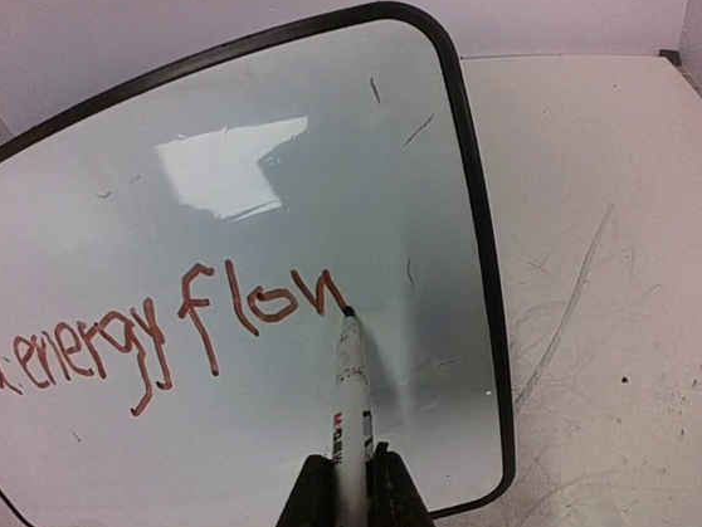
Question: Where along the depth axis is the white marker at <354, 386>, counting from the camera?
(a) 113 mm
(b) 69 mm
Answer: (a) 113 mm

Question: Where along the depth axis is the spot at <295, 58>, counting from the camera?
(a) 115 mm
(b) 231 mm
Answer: (a) 115 mm

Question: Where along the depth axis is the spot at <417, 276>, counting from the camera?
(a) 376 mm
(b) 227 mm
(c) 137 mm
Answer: (c) 137 mm

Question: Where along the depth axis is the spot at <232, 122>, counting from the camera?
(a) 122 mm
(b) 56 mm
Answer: (a) 122 mm

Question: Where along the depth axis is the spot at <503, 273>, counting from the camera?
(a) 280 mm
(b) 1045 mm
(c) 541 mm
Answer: (a) 280 mm

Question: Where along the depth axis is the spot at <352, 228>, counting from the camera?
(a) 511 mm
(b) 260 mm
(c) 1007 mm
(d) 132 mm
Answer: (d) 132 mm

